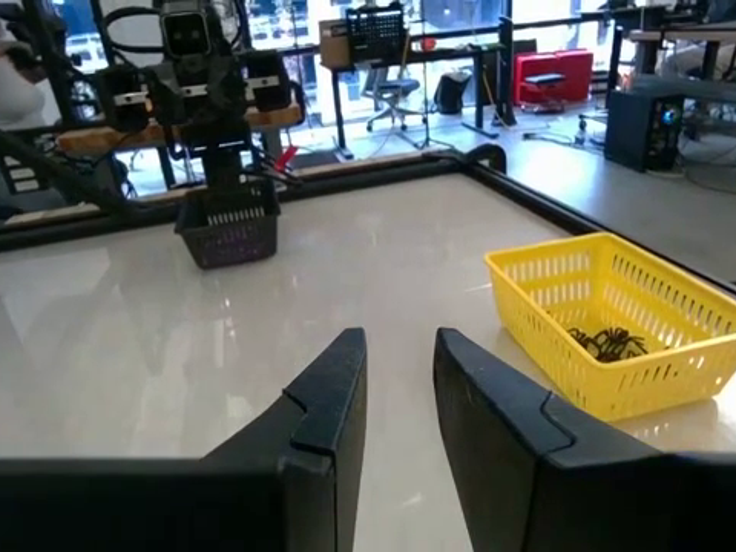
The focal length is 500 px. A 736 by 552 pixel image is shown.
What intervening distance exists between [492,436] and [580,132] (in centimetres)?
398.8

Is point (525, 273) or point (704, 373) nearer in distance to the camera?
point (704, 373)

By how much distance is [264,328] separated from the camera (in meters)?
0.43

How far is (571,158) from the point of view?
339.9cm

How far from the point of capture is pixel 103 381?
386 millimetres

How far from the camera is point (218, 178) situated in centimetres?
63.3

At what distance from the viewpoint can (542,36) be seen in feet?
11.71

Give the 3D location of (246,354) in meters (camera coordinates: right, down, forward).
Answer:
(-0.098, 0.063, 0.399)

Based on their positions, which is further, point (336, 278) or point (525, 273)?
point (336, 278)

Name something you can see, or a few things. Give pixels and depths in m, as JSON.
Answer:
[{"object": "black basket", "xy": [232, 232], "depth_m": 0.546}]

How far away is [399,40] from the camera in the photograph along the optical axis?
3030mm

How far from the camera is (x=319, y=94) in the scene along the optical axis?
10.155ft

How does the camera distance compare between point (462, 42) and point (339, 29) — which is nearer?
point (339, 29)

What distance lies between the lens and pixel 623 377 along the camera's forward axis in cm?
27.2

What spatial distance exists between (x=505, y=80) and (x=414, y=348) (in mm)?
3594

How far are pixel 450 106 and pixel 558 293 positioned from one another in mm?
3506

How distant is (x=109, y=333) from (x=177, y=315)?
0.06 metres

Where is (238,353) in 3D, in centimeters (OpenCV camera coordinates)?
(-10.5, 6.3, 40.3)
